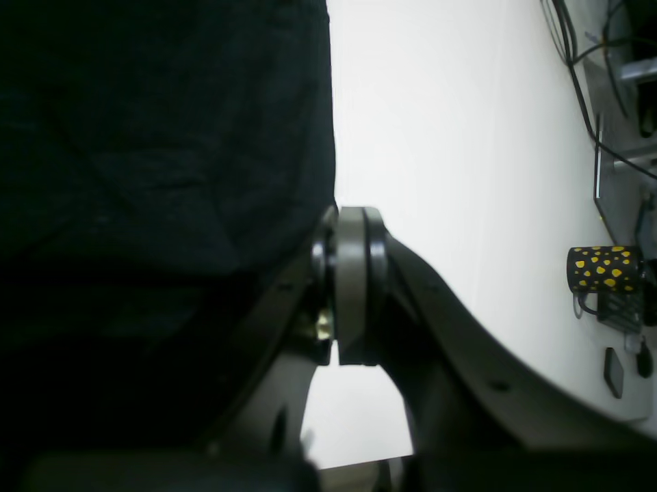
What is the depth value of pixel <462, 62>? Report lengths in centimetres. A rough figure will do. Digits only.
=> 39
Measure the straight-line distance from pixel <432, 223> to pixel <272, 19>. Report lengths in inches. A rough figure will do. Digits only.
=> 8
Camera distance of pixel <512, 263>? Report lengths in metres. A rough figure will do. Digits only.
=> 0.47
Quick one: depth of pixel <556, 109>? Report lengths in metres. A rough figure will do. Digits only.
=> 0.60
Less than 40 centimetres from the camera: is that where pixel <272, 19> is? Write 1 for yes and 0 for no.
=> 1
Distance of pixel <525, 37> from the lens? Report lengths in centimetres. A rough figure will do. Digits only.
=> 52
